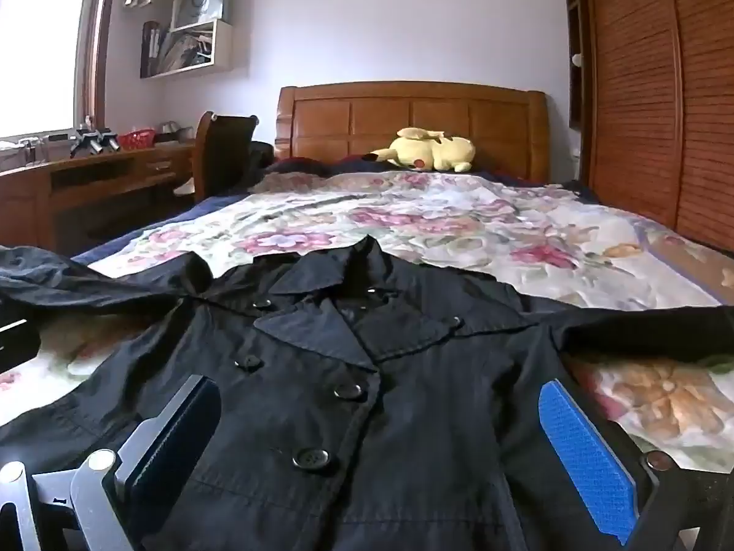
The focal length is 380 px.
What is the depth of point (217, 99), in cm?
194.6
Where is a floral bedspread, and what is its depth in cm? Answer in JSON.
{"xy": [633, 274], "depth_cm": 55.2}
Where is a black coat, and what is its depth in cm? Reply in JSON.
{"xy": [442, 527], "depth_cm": 16.2}
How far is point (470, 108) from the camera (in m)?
1.772
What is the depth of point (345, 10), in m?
1.723
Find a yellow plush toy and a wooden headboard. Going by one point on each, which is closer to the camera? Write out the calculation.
Yellow plush toy: at (421, 149), depth ≈ 163.7 cm
Wooden headboard: at (322, 122), depth ≈ 185.8 cm
Depths: 163.7 < 185.8
Closer: yellow plush toy
